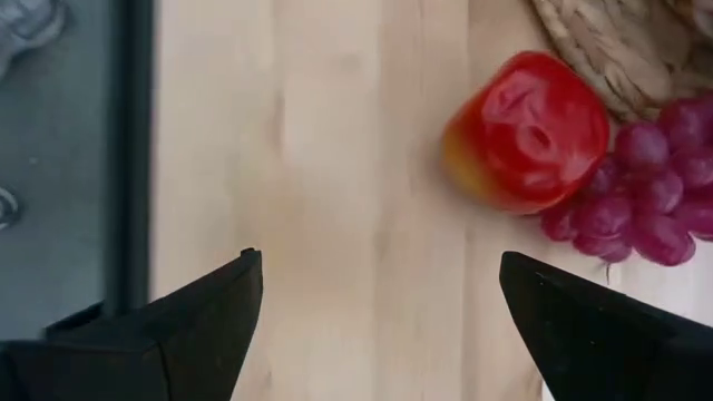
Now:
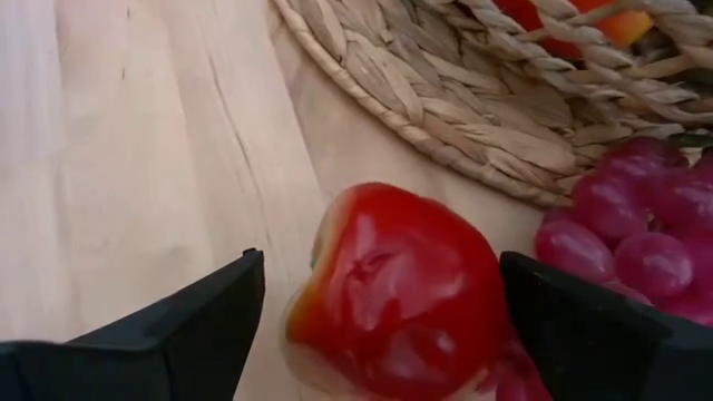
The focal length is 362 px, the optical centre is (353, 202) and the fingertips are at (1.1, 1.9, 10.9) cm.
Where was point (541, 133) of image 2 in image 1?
[657, 64]
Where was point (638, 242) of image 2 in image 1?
[691, 150]
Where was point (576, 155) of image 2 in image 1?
[673, 92]
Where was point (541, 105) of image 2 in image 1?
[669, 40]
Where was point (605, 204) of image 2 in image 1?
[685, 123]
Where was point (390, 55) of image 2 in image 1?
out of view
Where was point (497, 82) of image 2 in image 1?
[646, 8]
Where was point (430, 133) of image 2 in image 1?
[571, 32]
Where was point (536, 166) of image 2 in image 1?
[638, 90]
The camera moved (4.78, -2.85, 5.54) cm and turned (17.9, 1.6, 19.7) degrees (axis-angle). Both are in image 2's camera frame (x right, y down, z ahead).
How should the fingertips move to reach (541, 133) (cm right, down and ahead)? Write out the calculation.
Match in image 1: (657, 64)
Lens distortion: small, but the parallax is too slight for a reliable depth
Depth ≈ 15.4 cm
Right of the camera = (x - centre x) * depth / focal length = (541 - 353) * 15.4 / 362 = 8.0 cm
Down from the camera = (y - centre y) * depth / focal length = (133 - 202) * 15.4 / 362 = -2.9 cm
From the fingertips = (right, down, depth) - fingertips = (8.0, -2.9, 15.4) - (1.1, 1.9, 10.9) = (6.9, -4.8, 4.5) cm
Between the fingers? no
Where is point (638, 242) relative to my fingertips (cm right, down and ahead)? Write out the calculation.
Match in image 1: (691, 150)
Lens distortion: small
With the camera's turn undone = (691, 150) rotated by (-17.9, -1.6, -19.7) degrees = (643, 159)
Shift in y = 159 - 242 = -83 px
Pixels from centre = 159 - 202 = -43 px
Depth = (focal length * move down - pixels from centre * move ahead) / shift = (362 * (-2.85) - (-43) * 5.54) / (-83) = (-1031.7 - (-238.22)) / (-83) = -793.48 / (-83) = 9.6 cm
Right of the camera = (x - centre x) * depth / focal length = (638 - 353) * 9.6 / 362 = 7.6 cm
Down from the camera = (y - centre y) * depth / focal length = (242 - 202) * 9.6 / 362 = 1.1 cm
From the fingertips = (right, down, depth) - fingertips = (7.6, 1.1, 9.6) - (1.1, 1.9, 10.9) = (6.5, -0.8, -1.3) cm
Between the fingers? no
